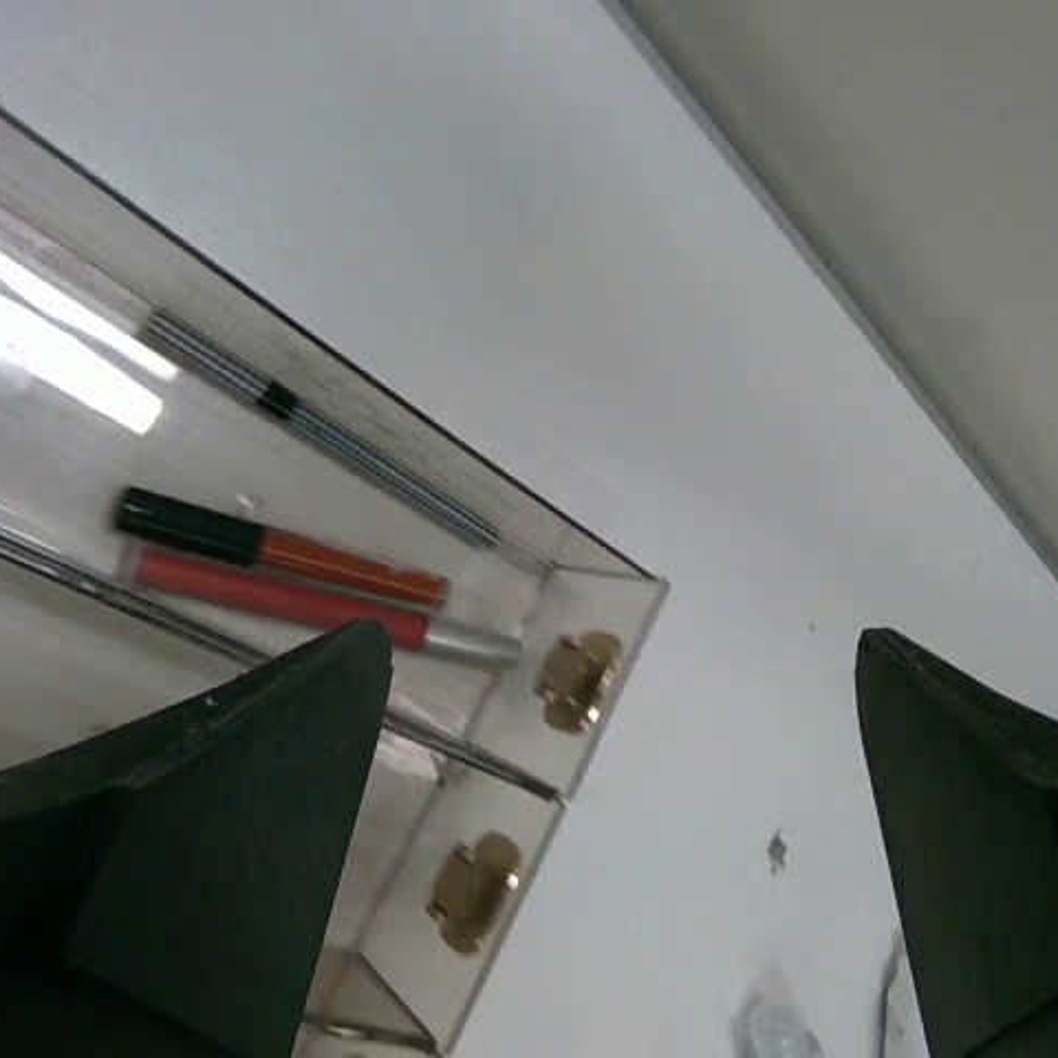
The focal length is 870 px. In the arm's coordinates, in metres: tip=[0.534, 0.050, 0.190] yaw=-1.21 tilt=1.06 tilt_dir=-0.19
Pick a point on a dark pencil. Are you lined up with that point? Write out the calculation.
Dark pencil: pixel (318, 430)
Where the gripper would land, going straight down: (291, 582)
Gap right in the image ≈ 0.011 m
Gap up in the image ≈ 0.046 m
Image right, in the arm's axes = (cos(yaw), sin(yaw)) = (cos(-1.21), sin(-1.21)) = (0.353, -0.936)
Image up, in the arm's axes = (-sin(yaw), cos(yaw)) = (0.936, 0.353)
Move = gap right * image right + gap up * image up = 0.011 * (0.353, -0.936) + 0.046 * (0.936, 0.353) = (0.047, 0.006) m
Goal = tip + move = (0.534, 0.050) + (0.047, 0.006) = (0.581, 0.056) m
Length of the move = sqrt(0.047^2 + 0.006^2) = 0.047 m
Lined up (within 0.02 m)? 0.047 >= 0.02, so no
